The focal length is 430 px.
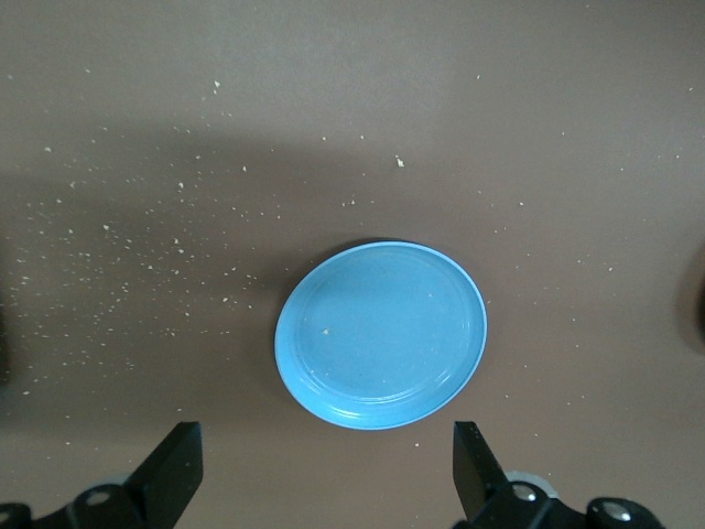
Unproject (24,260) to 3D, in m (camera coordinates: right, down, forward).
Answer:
(-0.266, -0.007, 0.339)

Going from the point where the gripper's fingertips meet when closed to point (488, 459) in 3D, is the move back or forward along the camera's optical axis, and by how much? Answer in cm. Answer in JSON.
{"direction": "back", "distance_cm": 4.3}

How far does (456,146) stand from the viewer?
361mm

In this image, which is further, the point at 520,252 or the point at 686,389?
the point at 686,389

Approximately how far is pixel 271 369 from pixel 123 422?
5.94 inches

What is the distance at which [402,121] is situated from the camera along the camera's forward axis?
1.138 ft

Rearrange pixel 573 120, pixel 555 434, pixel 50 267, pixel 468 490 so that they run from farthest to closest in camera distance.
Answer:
pixel 555 434, pixel 573 120, pixel 50 267, pixel 468 490

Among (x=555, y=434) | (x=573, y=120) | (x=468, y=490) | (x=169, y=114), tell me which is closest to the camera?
(x=468, y=490)

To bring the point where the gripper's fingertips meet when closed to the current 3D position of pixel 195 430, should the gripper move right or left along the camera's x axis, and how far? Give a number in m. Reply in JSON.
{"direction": "left", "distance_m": 0.044}

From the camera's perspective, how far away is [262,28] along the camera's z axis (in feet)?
1.01

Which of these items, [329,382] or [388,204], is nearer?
[388,204]

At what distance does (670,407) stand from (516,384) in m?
0.22

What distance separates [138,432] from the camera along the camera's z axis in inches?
16.31

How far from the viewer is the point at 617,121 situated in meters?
0.38

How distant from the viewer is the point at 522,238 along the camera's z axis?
0.40 metres

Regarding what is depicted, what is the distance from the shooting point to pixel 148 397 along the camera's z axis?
15.82 inches

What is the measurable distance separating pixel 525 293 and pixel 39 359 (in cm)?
45.5

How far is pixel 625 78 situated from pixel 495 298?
22.1cm

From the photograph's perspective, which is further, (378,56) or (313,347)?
(313,347)

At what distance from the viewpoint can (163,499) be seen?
0.398 feet

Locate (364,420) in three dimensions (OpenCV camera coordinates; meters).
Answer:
(0.008, 0.152, 0.429)

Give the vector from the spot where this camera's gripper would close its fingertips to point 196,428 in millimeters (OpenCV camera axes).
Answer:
(-46, -6, -13)

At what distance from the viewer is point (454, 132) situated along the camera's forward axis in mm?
357

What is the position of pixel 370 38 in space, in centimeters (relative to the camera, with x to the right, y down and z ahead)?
(1.1, -17.5, 32.1)

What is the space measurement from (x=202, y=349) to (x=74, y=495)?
0.21 meters

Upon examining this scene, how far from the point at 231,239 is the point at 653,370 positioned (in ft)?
1.62

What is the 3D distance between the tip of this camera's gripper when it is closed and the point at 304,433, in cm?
30.6
